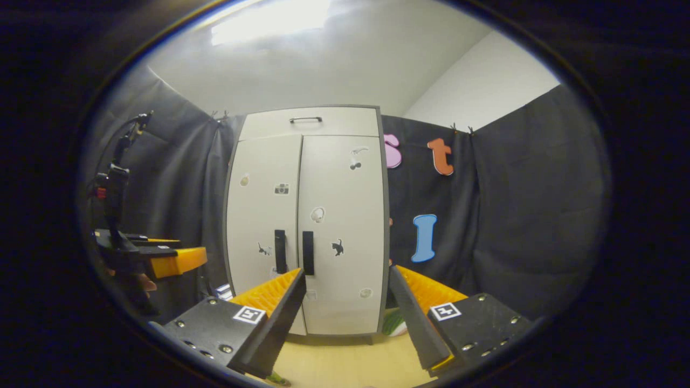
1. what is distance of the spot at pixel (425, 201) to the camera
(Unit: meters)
0.905 meters
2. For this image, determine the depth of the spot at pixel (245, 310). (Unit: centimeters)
6.5 centimeters
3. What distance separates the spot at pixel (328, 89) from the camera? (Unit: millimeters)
1747 millimeters
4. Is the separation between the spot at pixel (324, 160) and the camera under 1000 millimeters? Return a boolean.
true
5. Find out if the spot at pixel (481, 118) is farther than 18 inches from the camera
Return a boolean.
true
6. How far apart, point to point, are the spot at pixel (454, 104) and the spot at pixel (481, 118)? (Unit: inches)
17.2 inches
